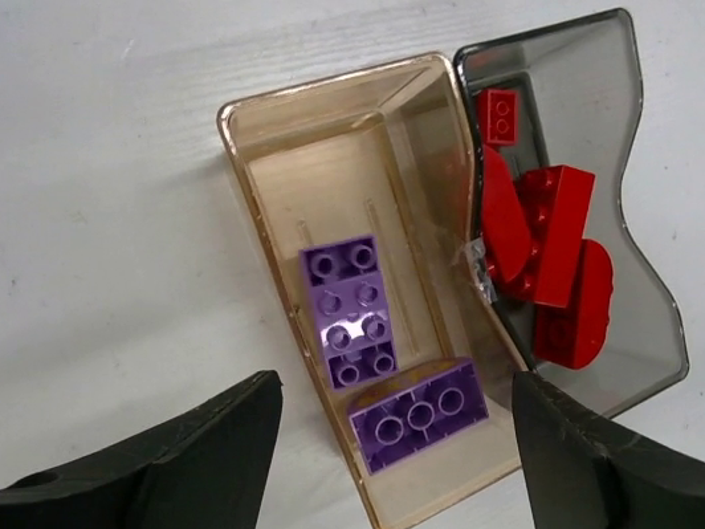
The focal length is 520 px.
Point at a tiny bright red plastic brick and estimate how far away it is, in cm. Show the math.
Location: (496, 102)
Edges: (497, 89), (497, 145)
Size in the image = 145 − 89 = 56 px
Physical size ≈ 2.6 cm
Depth = focal length × physical size / size in the image = 520 × 2.6 / 56 = 24.1 cm
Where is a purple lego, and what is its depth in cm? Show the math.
Location: (343, 277)
Edges: (335, 243), (366, 380)
Size in the image = √((366 − 335)² + (380 − 243)²) = 140 px
Physical size ≈ 5.9 cm
Depth = focal length × physical size / size in the image = 520 × 5.9 / 140 = 21.9 cm
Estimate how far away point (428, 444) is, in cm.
23.6
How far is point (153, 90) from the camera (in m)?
0.198
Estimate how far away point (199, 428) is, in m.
0.099
